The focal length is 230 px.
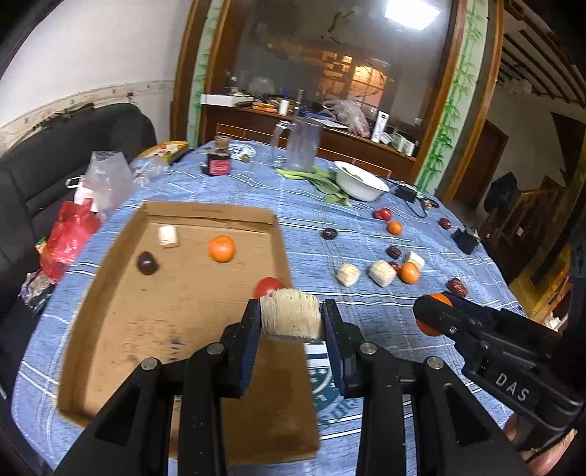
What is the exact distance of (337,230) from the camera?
1.284 feet

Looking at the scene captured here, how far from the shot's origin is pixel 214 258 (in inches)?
10.34

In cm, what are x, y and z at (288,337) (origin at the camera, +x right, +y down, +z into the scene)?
(-0.2, 4.5, 10.5)

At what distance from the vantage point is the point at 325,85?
0.988 m

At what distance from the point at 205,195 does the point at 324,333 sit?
1.113ft

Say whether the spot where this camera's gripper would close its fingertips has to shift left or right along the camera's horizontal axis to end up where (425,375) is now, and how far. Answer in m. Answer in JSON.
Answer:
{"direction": "right", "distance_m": 0.047}

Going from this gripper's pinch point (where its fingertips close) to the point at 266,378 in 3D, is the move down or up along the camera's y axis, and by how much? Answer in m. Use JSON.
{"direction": "down", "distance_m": 0.083}

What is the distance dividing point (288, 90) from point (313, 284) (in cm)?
108.6

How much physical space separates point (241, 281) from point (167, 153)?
3.536 ft

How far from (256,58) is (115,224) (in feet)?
4.267

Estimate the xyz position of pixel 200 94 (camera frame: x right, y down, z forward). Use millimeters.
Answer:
(-604, -999, 1140)

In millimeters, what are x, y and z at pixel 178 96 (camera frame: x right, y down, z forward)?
(-719, -947, 1053)

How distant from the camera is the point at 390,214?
470 millimetres

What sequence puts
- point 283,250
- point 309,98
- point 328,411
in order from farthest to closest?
point 309,98
point 283,250
point 328,411

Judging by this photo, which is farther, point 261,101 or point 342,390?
point 261,101

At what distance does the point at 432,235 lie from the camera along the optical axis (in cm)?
48.7

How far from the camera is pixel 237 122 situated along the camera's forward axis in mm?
1058

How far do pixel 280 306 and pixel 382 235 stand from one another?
1.210 feet

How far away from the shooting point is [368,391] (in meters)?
0.059

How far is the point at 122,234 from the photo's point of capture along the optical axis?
219mm

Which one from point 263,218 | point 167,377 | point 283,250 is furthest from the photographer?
point 263,218

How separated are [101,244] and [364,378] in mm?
334

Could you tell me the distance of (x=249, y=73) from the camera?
105.8 centimetres

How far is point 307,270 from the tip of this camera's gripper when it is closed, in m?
0.174

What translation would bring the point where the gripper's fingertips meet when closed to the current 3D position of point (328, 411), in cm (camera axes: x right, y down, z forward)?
(3.3, 11.4, 3.1)

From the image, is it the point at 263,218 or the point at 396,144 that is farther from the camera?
the point at 396,144

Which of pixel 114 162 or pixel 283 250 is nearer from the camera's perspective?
pixel 283 250
